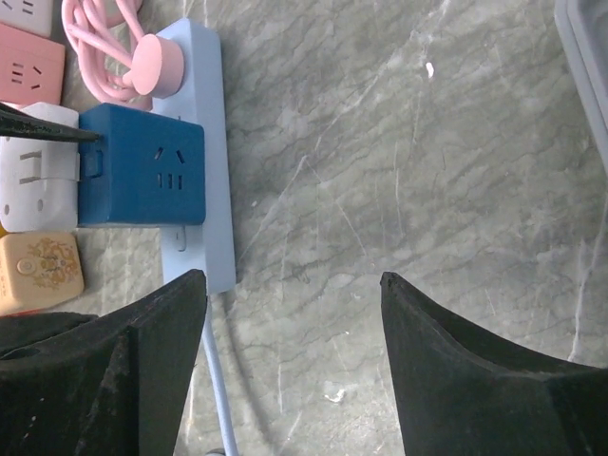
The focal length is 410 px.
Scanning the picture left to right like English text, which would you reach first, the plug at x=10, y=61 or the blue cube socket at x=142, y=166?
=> the plug
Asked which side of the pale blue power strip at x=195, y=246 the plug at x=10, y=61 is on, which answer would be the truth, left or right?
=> left
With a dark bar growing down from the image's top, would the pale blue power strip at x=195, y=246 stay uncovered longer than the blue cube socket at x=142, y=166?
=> yes
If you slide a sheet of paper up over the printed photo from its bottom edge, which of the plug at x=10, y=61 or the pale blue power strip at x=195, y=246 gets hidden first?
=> the pale blue power strip
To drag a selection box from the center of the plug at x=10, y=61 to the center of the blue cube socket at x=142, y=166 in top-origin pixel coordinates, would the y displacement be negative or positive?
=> positive
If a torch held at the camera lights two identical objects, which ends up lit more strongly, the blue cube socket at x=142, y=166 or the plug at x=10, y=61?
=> the blue cube socket
